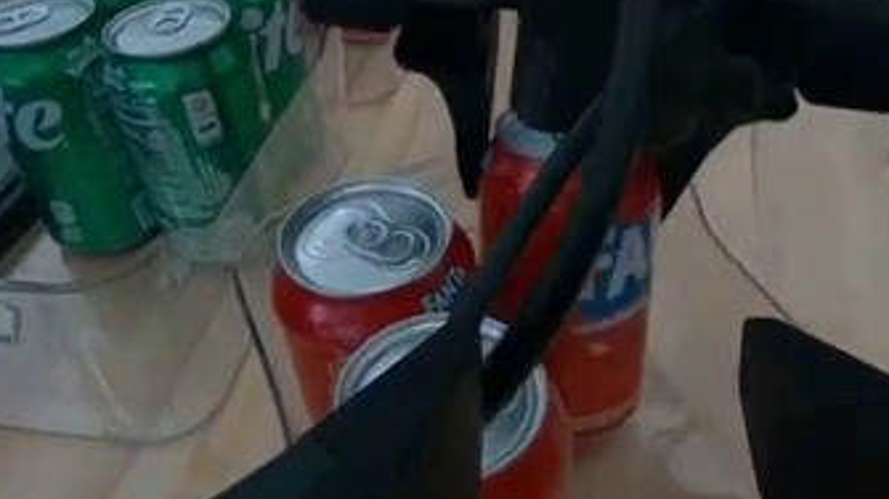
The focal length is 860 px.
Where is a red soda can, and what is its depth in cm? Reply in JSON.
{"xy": [372, 245], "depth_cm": 24.0}
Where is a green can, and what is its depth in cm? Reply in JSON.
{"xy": [35, 59], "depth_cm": 37.0}
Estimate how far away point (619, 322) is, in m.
0.31
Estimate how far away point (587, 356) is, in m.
0.31
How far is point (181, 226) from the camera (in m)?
0.42
